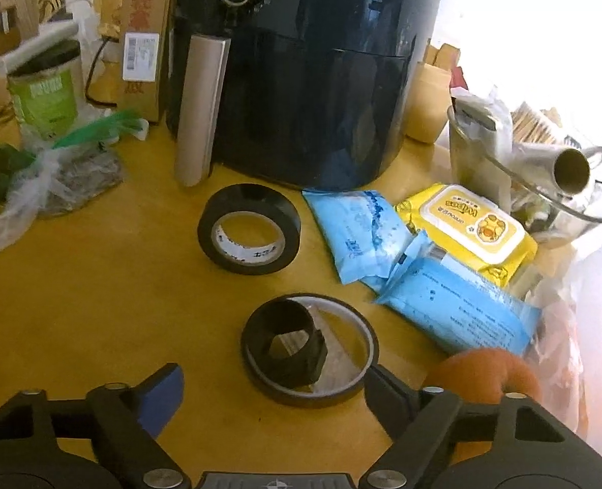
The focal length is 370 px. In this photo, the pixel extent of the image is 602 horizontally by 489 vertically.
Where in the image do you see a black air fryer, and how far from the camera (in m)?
(322,68), 0.298 m

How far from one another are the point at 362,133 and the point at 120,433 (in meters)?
0.330

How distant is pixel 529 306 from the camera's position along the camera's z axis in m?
0.270

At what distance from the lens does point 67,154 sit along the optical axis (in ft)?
1.071

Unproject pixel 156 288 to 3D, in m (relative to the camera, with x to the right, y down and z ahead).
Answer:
(-0.109, 0.032, 0.272)

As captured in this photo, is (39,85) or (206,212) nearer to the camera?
(206,212)

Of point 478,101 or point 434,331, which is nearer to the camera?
point 434,331

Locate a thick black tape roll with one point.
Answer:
[250,226]

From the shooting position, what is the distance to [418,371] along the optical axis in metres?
0.258

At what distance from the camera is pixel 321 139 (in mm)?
342

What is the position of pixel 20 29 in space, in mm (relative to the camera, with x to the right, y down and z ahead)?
(-290, -241, 275)

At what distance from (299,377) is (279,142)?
0.219 m

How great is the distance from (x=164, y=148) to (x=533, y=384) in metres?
0.423

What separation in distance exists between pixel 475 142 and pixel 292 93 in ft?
0.588

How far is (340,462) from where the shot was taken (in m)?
0.202

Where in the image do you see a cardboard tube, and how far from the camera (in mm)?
(537, 166), 257 mm

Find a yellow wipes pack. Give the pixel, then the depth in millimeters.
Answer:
(469, 231), 327 millimeters

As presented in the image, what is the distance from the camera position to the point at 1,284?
0.796ft

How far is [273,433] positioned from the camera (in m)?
0.210

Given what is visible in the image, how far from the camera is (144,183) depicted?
362 mm

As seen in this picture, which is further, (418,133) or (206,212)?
(418,133)
